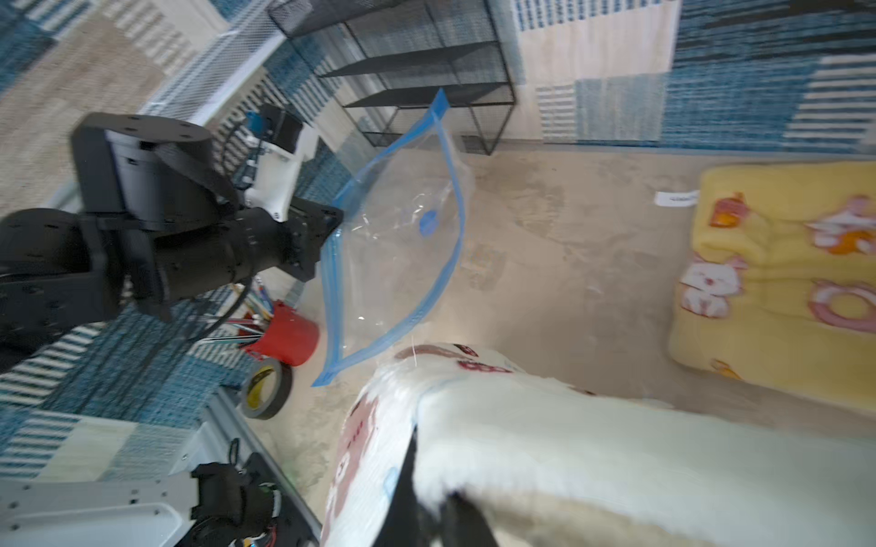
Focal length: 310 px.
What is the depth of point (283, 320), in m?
0.577
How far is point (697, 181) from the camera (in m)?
0.443
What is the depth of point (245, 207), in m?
0.295
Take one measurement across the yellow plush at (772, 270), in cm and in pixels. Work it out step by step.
Physical size ≈ 25.1 cm
Edge pixels: (772, 165), (772, 387)
Size in pixels = 387 − 165 = 222 px
